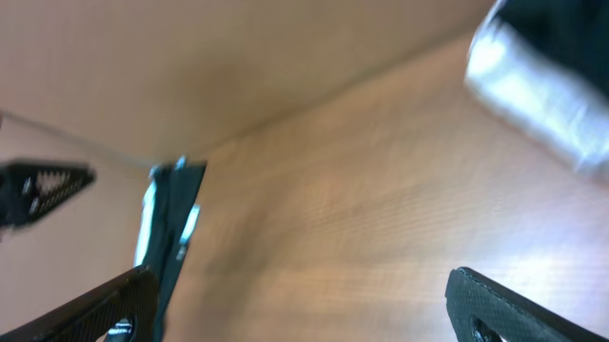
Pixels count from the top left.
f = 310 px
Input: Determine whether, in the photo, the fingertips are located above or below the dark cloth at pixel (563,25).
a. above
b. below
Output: b.
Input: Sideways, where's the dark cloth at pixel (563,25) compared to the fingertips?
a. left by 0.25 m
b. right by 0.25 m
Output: b.
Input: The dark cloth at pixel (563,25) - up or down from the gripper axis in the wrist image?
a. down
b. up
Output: b.
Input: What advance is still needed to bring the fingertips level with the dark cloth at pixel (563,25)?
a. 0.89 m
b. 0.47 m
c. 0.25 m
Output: c.
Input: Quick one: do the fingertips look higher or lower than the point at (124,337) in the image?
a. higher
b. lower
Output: a.
